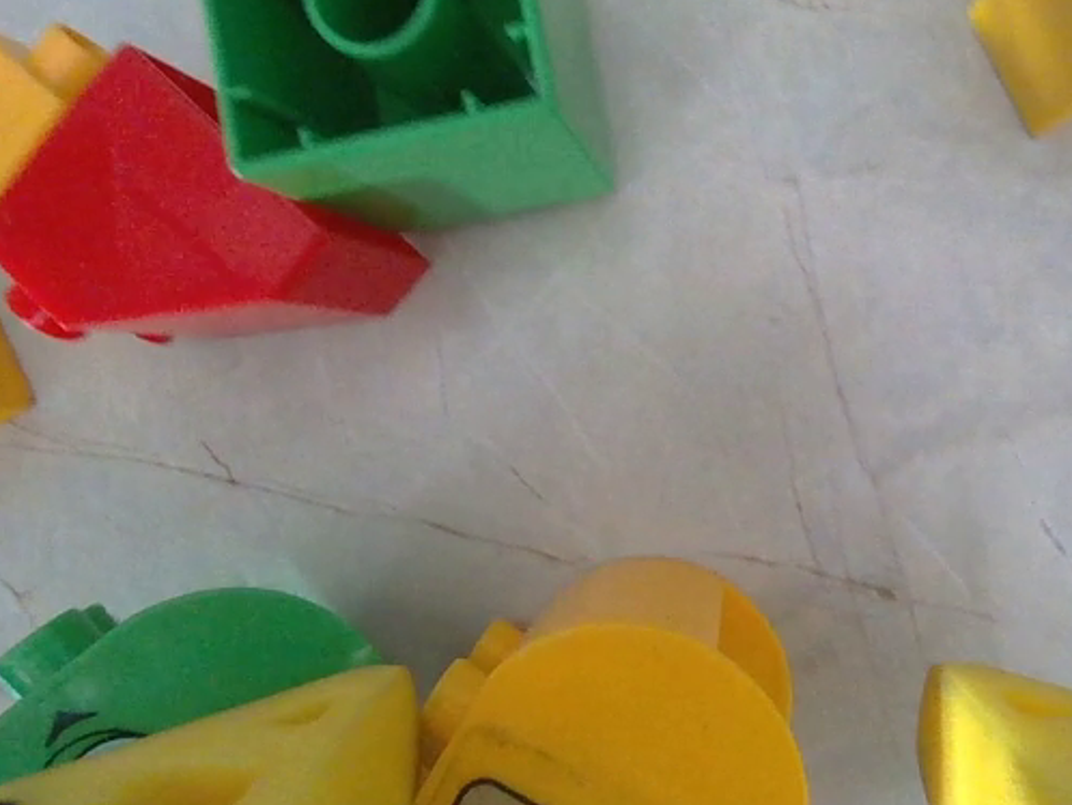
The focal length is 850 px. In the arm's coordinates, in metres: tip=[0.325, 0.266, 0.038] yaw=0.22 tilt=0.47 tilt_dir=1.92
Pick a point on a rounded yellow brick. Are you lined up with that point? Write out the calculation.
Rounded yellow brick: at (623, 756)
Going straight down, the gripper lands at: (668, 711)
Error right in the image ≈ -0.003 m
Error up in the image ≈ -0.001 m
Image right, in the arm's axes = (cos(yaw), sin(yaw)) = (cos(0.22), sin(0.22)) = (0.976, 0.218)
Image up, in the arm's axes = (-sin(yaw), cos(yaw)) = (-0.218, 0.976)
Move = error right × image right + error up × image up = -0.003 × (0.976, 0.218) + (-0.001) × (-0.218, 0.976) = (-0.003, -0.002) m
Goal = tip + move = (0.325, 0.266) + (-0.003, -0.002) = (0.322, 0.264) m
Distance to move = √((-0.003)² + (-0.002)²) = 0.004 m
Lined up (within 0.02 m)? 0.004 < 0.02, so yes
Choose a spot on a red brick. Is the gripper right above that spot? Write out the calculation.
Red brick: at (160, 218)
Going straight down, the gripper lands at: (668, 711)
Error right in the image ≈ -0.053 m
Error up in the image ≈ 0.055 m
Image right, in the arm's axes = (cos(yaw), sin(yaw)) = (cos(0.22), sin(0.22)) = (0.976, 0.218)
Image up, in the arm's axes = (-sin(yaw), cos(yaw)) = (-0.218, 0.976)
Move = error right × image right + error up × image up = -0.053 × (0.976, 0.218) + 0.055 × (-0.218, 0.976) = (-0.064, 0.042) m
Goal = tip + move = (0.325, 0.266) + (-0.064, 0.042) = (0.261, 0.308) m
Distance to move = √((-0.064)² + 0.042²) = 0.077 m
Lined up (within 0.02 m)? 0.077 ≥ 0.02, so no
